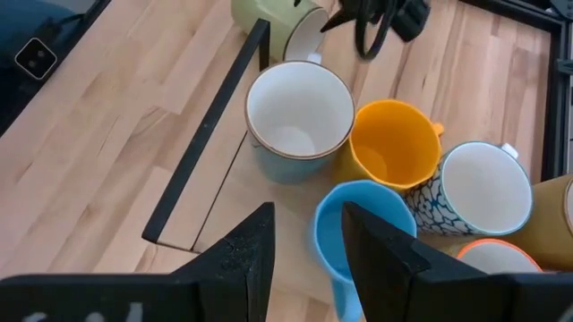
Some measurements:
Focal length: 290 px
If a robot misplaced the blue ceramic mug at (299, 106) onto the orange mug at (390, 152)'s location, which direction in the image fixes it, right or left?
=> Left
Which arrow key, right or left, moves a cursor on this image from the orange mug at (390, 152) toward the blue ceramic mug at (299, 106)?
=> Left
